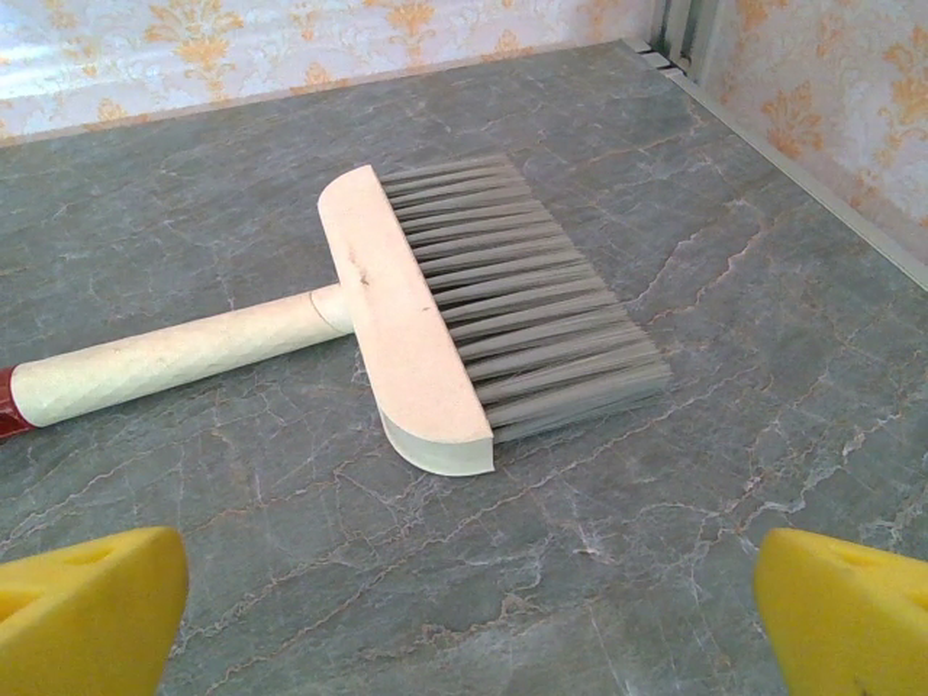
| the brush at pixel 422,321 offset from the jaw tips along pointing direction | 0.112 m. |
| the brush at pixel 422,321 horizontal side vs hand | Left. |
